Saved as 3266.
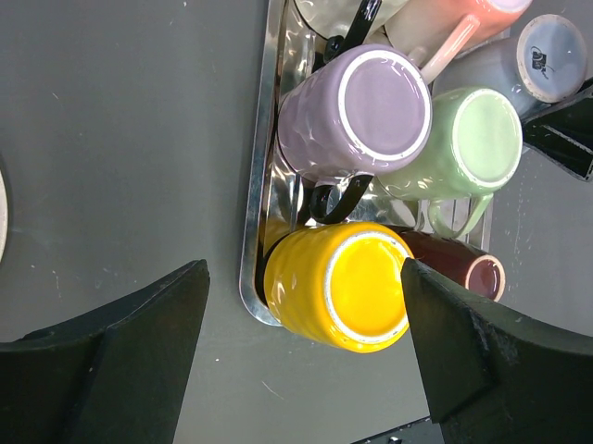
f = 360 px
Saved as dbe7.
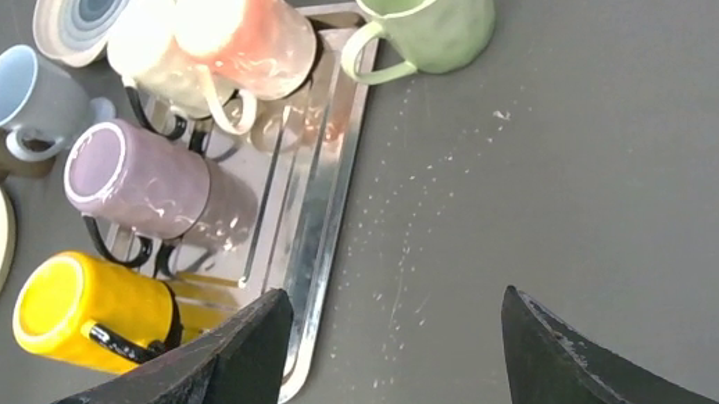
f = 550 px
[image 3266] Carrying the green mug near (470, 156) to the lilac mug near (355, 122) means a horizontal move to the left in the frame.
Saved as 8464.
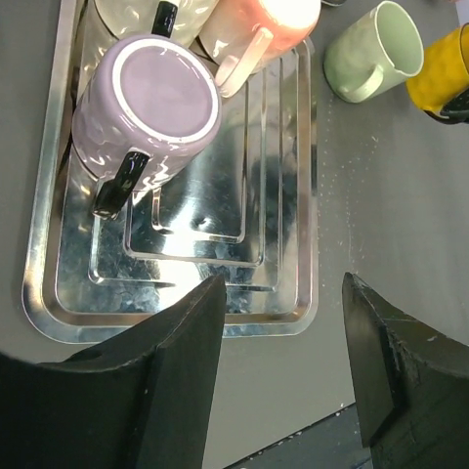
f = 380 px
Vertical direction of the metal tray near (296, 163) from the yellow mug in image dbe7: up
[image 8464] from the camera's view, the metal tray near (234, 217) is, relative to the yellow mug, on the left.
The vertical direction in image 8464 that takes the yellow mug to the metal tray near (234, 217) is down.
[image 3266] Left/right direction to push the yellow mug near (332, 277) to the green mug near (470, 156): right.
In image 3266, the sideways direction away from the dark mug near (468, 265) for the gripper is left.
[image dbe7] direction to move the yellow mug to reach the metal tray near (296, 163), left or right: right
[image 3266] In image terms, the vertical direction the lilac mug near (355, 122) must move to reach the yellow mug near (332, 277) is down.
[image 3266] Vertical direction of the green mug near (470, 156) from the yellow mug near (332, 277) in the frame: up
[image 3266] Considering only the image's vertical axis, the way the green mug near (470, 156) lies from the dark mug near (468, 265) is up.
